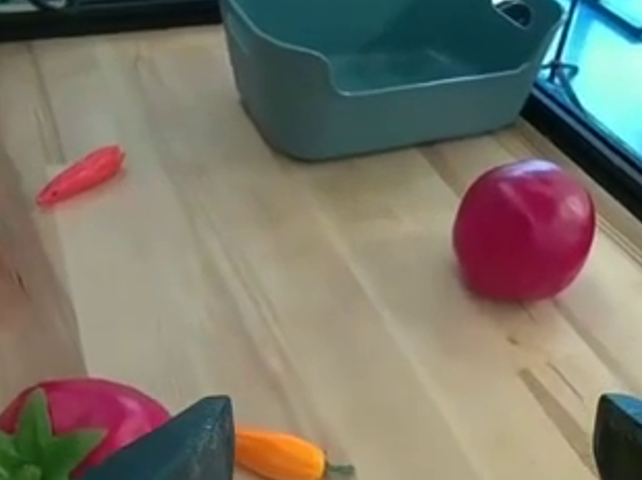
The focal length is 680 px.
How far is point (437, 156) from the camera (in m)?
0.434
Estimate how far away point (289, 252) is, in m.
0.354
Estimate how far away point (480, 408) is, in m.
0.292
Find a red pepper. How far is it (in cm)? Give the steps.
Location: (98, 165)
Opposite edges: (39, 196), (122, 155)
Size in the image = sqrt((122 - 39)^2 + (196 - 155)^2) = 93 px
True size: about 5.2 cm
Depth = focal length * true size / size in the image = 680 * 5.2 / 93 = 38.0 cm
